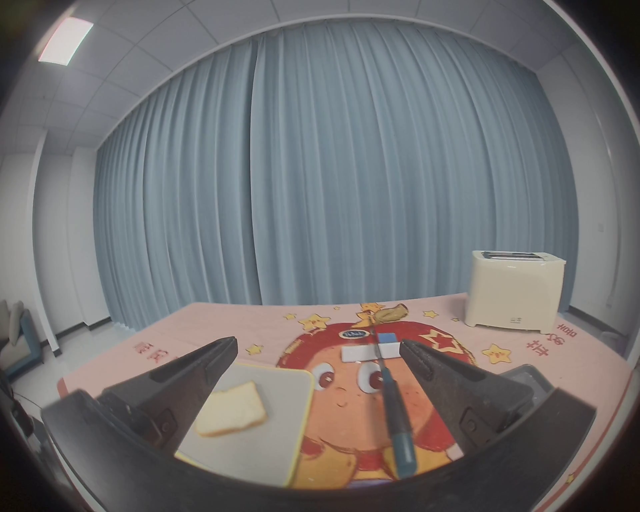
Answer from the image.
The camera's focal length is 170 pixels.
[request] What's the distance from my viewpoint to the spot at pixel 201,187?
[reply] 1.031 m
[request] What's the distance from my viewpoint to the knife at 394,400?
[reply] 0.142 m
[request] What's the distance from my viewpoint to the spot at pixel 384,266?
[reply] 0.964 m
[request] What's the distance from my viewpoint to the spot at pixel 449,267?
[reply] 0.921 m
